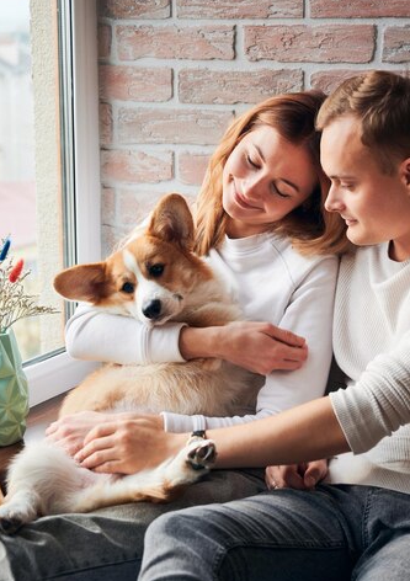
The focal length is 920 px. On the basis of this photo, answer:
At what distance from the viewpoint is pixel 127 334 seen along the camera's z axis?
184cm

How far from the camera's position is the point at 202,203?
6.62ft

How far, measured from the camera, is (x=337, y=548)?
5.03 feet

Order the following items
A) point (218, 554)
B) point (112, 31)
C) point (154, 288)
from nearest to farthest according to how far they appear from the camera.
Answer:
point (218, 554)
point (154, 288)
point (112, 31)

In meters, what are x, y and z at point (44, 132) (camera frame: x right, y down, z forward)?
(-0.41, -0.40, 2.35)

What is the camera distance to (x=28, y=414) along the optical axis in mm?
2242

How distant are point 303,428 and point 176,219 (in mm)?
530

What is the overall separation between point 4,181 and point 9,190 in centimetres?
3

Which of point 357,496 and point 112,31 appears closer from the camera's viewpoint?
point 357,496

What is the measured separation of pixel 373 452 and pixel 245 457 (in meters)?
0.24

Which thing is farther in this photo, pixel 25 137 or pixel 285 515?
pixel 25 137

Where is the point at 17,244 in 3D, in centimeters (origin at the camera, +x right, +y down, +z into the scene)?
(-47, -12, 234)

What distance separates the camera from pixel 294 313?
1.82 m

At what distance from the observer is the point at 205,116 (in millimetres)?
2189

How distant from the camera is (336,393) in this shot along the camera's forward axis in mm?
1530

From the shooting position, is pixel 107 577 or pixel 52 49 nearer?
pixel 107 577

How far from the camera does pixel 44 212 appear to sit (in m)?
2.39

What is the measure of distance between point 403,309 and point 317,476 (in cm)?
35

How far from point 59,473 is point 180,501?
0.23 metres

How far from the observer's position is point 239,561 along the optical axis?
4.65ft

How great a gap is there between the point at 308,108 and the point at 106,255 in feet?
2.61

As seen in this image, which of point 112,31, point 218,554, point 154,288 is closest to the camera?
point 218,554

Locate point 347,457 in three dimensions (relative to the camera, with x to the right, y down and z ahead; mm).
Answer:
(263, 308, 1689)
